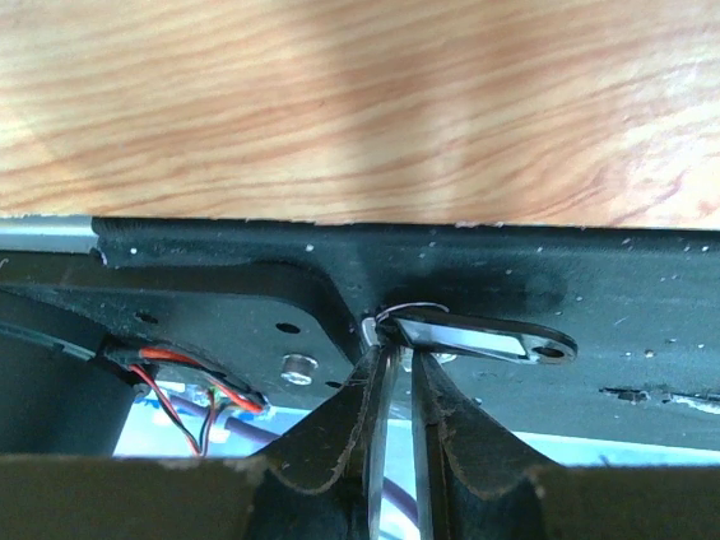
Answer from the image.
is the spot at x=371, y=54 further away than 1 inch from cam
Yep.
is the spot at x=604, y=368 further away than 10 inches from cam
Nope.
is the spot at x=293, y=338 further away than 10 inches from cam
Nope.
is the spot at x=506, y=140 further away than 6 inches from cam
Nope.
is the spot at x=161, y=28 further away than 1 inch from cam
Yep.
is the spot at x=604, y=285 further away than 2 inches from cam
Yep.
